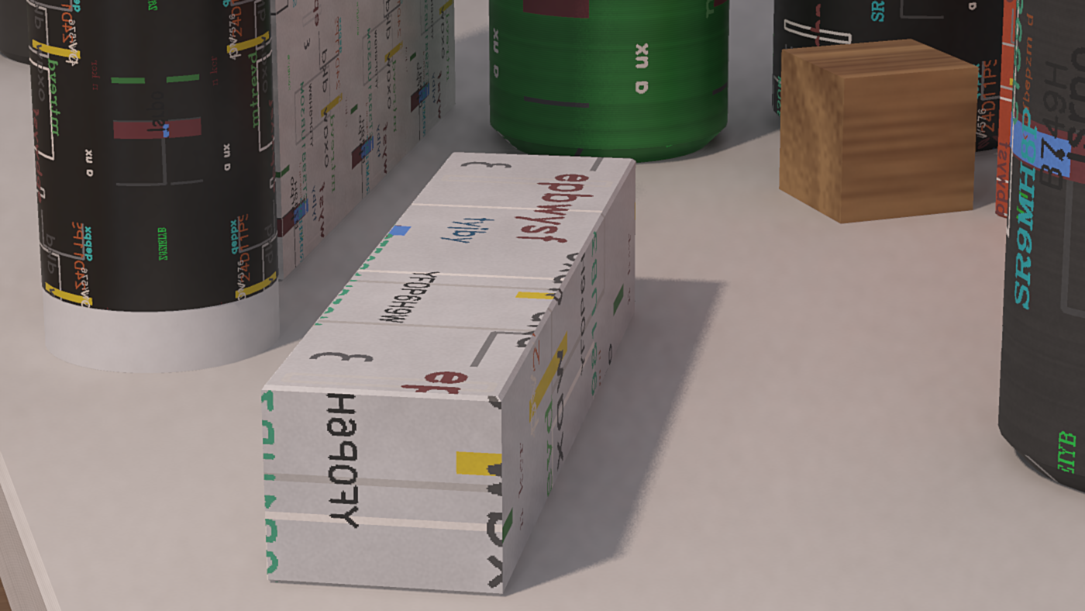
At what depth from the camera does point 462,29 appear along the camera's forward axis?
3.561 ft

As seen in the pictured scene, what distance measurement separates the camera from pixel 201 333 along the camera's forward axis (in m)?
0.701

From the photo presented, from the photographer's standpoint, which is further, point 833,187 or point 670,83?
point 670,83

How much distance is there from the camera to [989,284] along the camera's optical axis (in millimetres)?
769

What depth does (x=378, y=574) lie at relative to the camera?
1.874 ft

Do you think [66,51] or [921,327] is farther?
[921,327]

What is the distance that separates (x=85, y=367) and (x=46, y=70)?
2.80 inches

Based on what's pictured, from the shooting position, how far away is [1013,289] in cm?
62.5

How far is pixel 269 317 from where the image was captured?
718mm

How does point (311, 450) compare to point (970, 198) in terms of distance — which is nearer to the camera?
point (311, 450)

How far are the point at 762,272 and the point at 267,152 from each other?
145 mm

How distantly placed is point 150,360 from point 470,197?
0.277 ft

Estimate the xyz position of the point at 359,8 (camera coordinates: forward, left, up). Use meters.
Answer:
(0.837, 0.051, 0.083)

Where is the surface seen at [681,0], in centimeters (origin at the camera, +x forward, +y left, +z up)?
(87.9, -4.1, 9.0)

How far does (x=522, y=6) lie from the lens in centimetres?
88.4

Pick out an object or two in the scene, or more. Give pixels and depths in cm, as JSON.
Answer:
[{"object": "cube", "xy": [878, 130], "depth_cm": 82.3}]

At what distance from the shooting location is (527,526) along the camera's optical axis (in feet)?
1.947

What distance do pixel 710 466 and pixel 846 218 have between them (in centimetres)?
20.3
